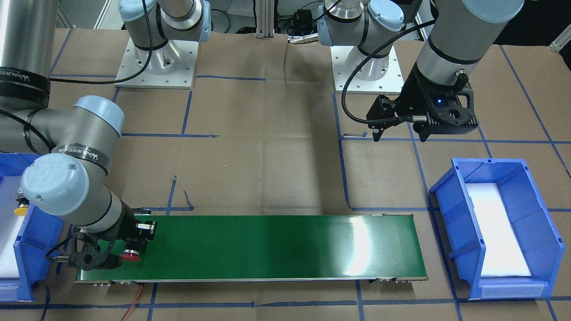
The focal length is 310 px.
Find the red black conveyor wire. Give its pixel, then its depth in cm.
(142, 286), 73.3 cm
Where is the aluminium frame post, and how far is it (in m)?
(265, 9), 1.089 m
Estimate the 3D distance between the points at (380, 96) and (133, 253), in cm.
59.6
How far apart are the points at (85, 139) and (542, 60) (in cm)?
154.9
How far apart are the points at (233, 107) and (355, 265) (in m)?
0.622
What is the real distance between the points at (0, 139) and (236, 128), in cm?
58.7
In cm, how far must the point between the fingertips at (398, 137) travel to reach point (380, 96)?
12.0
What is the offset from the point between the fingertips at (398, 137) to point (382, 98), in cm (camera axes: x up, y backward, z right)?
5.6, 9.0, -5.8
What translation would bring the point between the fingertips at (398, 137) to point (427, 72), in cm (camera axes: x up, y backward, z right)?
7.6, 16.5, -1.9
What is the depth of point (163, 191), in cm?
86.8
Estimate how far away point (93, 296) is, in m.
0.721
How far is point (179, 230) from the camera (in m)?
0.745
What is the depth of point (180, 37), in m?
0.940
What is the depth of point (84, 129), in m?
0.469
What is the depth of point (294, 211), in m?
0.856
